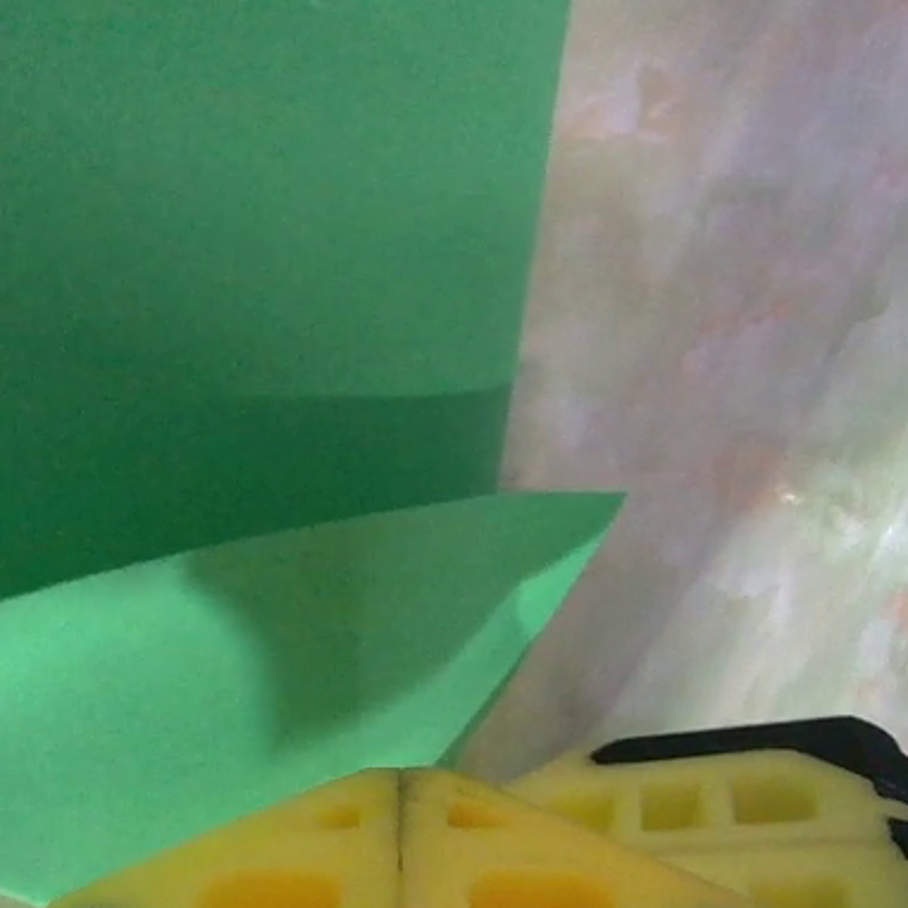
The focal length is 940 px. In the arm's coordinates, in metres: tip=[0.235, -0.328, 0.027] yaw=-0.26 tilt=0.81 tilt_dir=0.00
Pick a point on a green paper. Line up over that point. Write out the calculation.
Green paper: pixel (27, 742)
Going straight down, the gripper lands at: (331, 715)
Offset right in the image ≈ -0.033 m
Offset up in the image ≈ 0.012 m (measured parallel to the ground, though from here the point appears below the landing spot)
Image right, in the arm's axes = (cos(yaw), sin(yaw)) = (cos(-0.26), sin(-0.26)) = (0.966, -0.257)
Image up, in the arm's axes = (-sin(yaw), cos(yaw)) = (0.257, 0.966)
Move = offset right × image right + offset up × image up = -0.033 × (0.966, -0.257) + 0.012 × (0.257, 0.966) = (-0.029, 0.020) m
Target = tip + move = (0.235, -0.328) + (-0.029, 0.020) = (0.206, -0.308) m
Distance to move = √((-0.029)² + 0.020²) = 0.035 m
Lined up already (within 0.02 m)? 0.035 ≥ 0.02, so no
